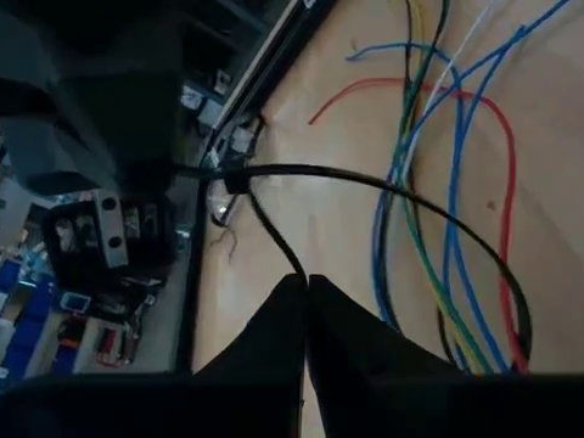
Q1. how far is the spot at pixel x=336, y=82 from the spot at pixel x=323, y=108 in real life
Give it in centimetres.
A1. 2.7 cm

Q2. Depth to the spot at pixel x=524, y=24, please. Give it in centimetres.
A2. 20.9 cm

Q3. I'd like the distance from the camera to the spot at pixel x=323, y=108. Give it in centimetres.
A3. 37.4 cm

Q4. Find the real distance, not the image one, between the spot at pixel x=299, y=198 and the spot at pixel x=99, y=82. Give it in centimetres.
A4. 25.4 cm

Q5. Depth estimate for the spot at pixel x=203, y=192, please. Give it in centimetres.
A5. 58.1 cm

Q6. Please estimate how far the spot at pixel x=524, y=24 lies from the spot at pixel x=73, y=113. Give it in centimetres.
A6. 22.1 cm

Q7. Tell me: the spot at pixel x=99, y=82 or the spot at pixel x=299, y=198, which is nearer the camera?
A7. the spot at pixel x=99, y=82

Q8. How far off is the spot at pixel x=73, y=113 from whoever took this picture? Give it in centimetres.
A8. 9.5 cm

